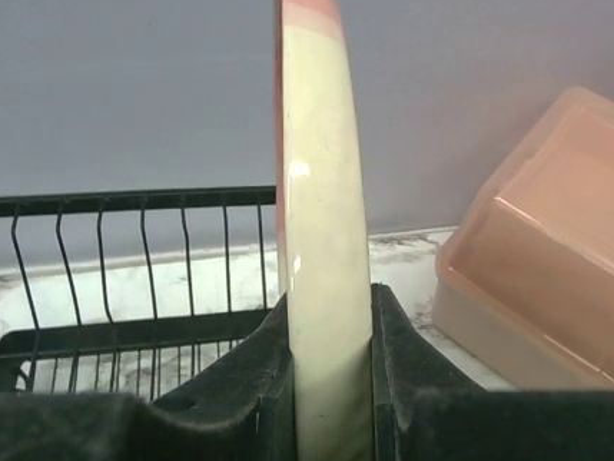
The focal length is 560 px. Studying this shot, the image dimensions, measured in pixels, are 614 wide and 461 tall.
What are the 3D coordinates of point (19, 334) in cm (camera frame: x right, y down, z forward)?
(-23.6, 8.6, 49.0)

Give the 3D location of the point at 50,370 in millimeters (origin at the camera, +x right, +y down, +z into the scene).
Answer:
(-231, 127, 536)

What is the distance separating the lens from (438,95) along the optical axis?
1.686 feet

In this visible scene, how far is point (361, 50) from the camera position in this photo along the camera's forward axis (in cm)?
46.4

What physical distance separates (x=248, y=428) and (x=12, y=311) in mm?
593

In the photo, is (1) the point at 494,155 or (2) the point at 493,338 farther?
(1) the point at 494,155

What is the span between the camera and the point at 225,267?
621 millimetres

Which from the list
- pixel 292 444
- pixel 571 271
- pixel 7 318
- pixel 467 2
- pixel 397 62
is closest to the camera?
pixel 292 444

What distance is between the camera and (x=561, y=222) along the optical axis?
0.399m

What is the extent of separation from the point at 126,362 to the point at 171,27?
30.8 centimetres

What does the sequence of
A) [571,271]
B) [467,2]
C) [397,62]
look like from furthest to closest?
[397,62] > [467,2] > [571,271]

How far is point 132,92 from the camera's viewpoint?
0.469 metres

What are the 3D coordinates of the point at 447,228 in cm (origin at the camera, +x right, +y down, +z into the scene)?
(16.9, -0.3, 66.3)

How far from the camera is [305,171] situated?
0.098 m

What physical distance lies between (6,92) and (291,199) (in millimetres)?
433

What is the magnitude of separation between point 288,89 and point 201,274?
20.80 inches

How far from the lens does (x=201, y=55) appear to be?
448 mm

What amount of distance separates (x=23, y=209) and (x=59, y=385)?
244mm

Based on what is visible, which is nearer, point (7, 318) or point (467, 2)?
point (467, 2)

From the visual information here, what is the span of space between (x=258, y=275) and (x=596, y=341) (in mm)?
341

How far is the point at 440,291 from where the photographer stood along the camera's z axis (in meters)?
0.519

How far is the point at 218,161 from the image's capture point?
542 mm

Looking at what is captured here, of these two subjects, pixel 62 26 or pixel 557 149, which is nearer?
pixel 62 26
